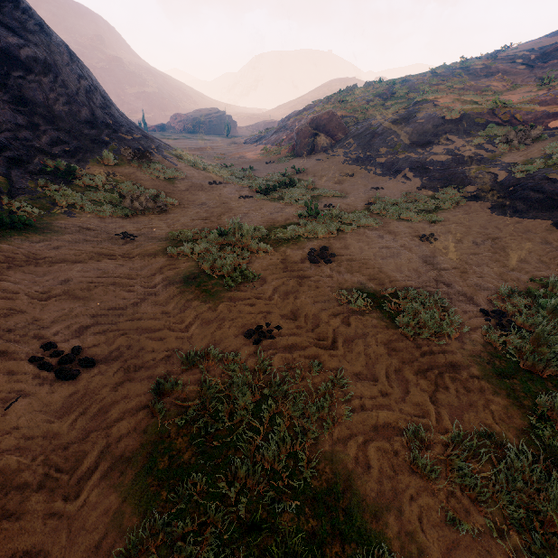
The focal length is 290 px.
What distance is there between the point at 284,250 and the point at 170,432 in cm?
453

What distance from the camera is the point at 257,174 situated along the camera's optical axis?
16.0 meters

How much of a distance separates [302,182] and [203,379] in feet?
39.0

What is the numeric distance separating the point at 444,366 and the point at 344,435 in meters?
1.69

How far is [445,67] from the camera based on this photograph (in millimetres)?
24290

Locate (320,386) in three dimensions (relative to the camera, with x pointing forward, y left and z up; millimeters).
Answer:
(3020, -432, -1128)

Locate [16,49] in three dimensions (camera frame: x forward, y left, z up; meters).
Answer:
(10.17, 9.13, 8.01)

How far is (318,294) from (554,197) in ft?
26.8

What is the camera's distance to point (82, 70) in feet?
42.6

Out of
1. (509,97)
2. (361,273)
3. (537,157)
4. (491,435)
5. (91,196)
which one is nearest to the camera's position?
(491,435)

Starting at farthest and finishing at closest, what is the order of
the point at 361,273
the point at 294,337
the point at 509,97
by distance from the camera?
the point at 509,97 → the point at 361,273 → the point at 294,337

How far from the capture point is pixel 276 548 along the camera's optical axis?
1931 millimetres

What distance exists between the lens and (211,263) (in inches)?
219

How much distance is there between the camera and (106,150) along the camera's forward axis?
10.3 m

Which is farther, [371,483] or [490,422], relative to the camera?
[490,422]

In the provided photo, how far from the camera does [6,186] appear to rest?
6876mm

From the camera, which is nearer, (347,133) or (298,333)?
(298,333)

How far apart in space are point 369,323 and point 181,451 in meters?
2.86

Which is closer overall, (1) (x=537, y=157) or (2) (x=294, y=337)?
(2) (x=294, y=337)

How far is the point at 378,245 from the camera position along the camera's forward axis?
7.04 meters

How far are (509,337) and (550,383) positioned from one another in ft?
2.25

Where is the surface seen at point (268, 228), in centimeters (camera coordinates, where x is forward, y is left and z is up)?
(777, 27, 135)

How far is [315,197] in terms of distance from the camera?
11565mm
